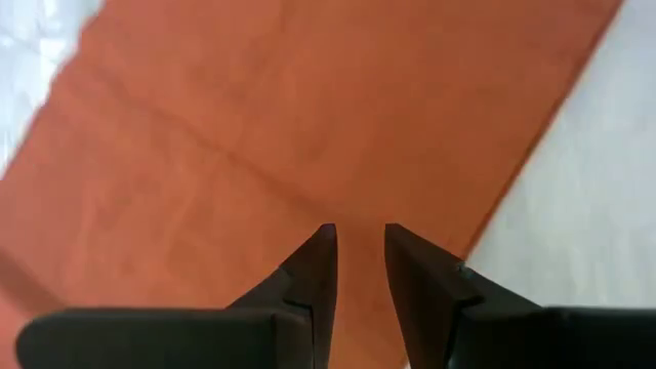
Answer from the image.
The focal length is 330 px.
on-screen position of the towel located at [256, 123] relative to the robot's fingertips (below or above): above
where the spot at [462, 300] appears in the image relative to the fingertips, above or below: below
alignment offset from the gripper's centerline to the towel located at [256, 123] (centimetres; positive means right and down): -5, -3
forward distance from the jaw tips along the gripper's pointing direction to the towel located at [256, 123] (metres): 0.06
